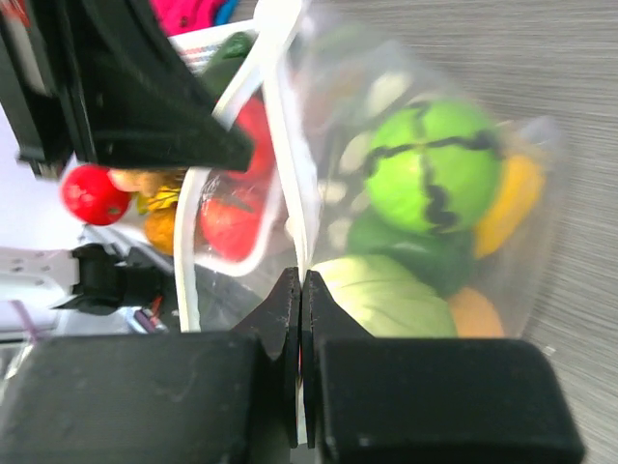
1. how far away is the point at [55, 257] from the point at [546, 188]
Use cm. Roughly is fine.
54 cm.
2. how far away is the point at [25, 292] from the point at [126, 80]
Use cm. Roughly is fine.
39 cm.
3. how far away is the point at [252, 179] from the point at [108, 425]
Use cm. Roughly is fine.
32 cm.
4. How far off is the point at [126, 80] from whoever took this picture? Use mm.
166 mm.
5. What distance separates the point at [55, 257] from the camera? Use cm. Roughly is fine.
46 cm.
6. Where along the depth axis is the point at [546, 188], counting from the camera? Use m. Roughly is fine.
0.31 m.
